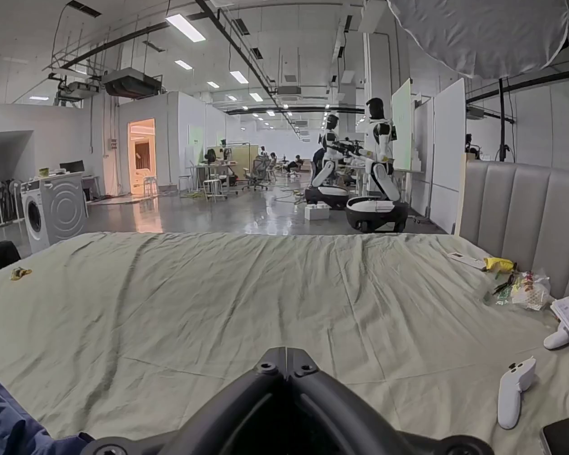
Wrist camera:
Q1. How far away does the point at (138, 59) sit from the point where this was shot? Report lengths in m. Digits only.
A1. 5.542

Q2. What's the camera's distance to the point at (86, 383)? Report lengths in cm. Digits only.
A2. 26.6

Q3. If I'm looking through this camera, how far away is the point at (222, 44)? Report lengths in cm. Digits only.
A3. 576.7

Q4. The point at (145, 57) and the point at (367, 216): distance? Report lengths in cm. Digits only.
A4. 734.6

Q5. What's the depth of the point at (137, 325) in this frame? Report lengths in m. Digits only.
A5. 0.434

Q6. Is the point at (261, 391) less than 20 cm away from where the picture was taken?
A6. Yes.

